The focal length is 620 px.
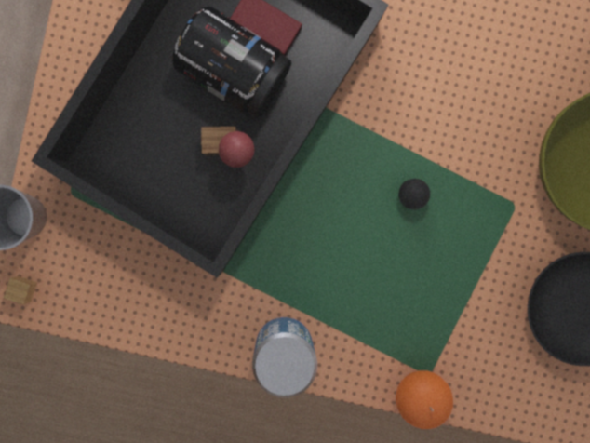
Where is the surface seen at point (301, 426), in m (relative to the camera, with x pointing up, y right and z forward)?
(-0.475, 0.016, 1.433)

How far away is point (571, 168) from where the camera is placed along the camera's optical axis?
806 millimetres

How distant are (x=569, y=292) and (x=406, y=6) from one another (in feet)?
1.397

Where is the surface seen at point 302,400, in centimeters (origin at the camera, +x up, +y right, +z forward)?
(-41.5, 1.8, 143.2)

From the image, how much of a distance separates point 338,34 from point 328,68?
0.045 m

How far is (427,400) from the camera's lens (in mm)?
746

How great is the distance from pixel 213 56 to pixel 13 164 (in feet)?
2.298

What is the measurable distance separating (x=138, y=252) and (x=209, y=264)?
0.417ft

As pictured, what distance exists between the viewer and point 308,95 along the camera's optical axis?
0.797 meters

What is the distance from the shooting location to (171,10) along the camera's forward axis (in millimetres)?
790

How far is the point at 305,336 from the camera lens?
0.725m

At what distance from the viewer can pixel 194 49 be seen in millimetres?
708

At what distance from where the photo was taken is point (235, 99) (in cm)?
72.8

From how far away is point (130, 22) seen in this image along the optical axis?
719 millimetres

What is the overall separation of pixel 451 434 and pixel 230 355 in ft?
2.760

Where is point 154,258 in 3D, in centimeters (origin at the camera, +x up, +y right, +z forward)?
(-4.8, -18.3, 79.9)

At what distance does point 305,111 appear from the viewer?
2.615ft
